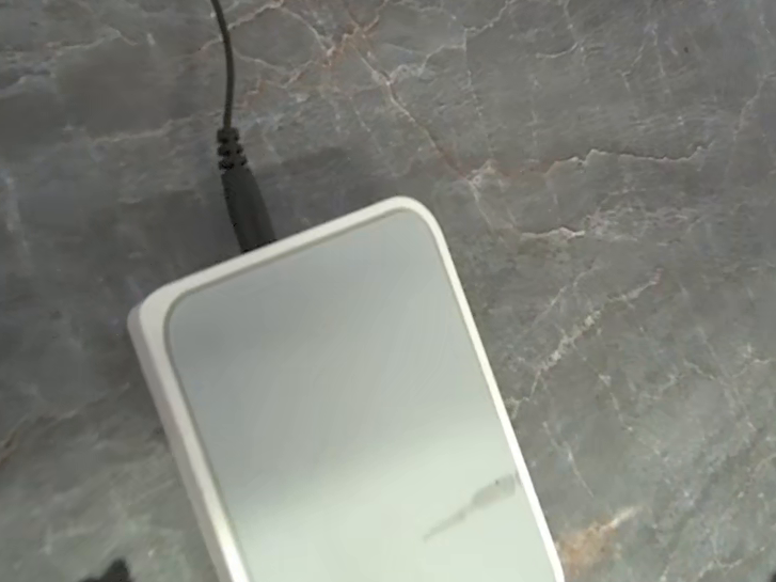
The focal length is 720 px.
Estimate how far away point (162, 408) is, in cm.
14.1
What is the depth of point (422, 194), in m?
0.20
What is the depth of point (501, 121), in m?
0.22
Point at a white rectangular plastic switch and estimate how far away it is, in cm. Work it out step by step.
Pixel: (312, 358)
Opposite edges: (214, 559), (518, 448)
Apparent size = √((518 - 214)² + (559 - 448)²) = 324 px
Physical size ≈ 7.2 cm
Depth = focal length · physical size / apparent size = 720 · 7.2 / 324 = 16.0 cm
